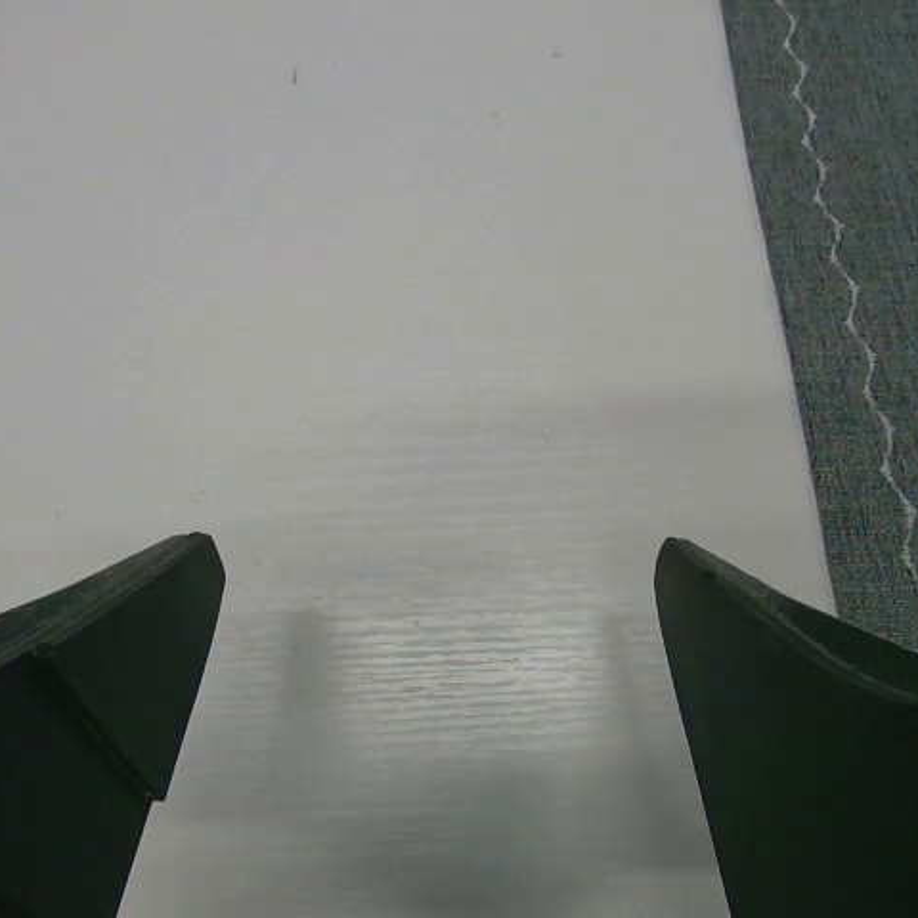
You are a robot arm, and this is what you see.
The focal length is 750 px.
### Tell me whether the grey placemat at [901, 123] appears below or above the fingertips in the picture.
above

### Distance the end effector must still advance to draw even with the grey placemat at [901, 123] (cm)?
15.8 cm

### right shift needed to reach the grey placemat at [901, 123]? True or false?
true

